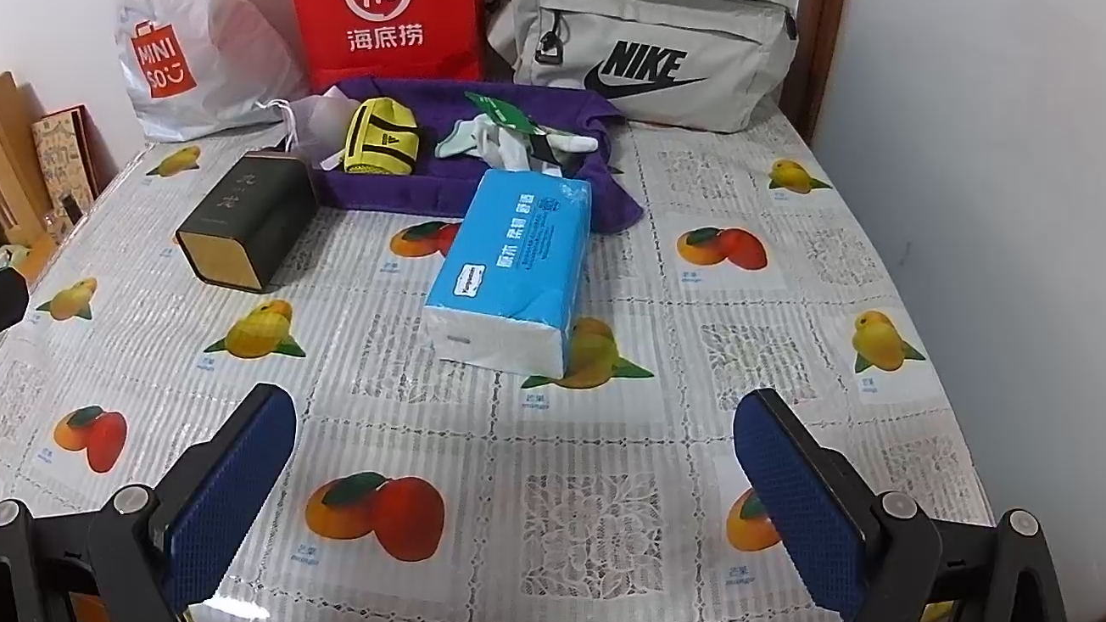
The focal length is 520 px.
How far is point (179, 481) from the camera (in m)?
0.068
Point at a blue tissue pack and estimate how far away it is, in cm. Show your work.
Location: (502, 297)
Edges: (445, 258), (578, 281)
Size in pixels = √((578 - 445)² + (281 - 258)²) = 135 px
Real size ≈ 8.9 cm
Depth = focal length × real size / size in pixels = 520 × 8.9 / 135 = 34.3 cm
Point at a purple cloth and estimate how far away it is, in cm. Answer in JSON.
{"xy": [441, 186], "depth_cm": 45.1}
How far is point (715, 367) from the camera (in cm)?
33.9
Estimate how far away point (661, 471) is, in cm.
28.4
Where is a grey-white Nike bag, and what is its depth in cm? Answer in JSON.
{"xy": [657, 36], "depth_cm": 54.1}
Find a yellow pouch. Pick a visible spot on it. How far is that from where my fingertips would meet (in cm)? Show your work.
Where the fingertips would meet: pixel (520, 384), depth ≈ 12.9 cm
Yellow pouch: pixel (384, 139), depth ≈ 50.5 cm
Ahead = object depth - fingertip depth = 50.5 - 12.9 = 37.6 cm
Right of the fingertips ≈ -13.2 cm
Down from the fingertips ≈ -13.7 cm
Total distance = √(ahead² + right² + down²) = √(37.6² + (-13.2)² + (-13.7)²) = 42.1 cm
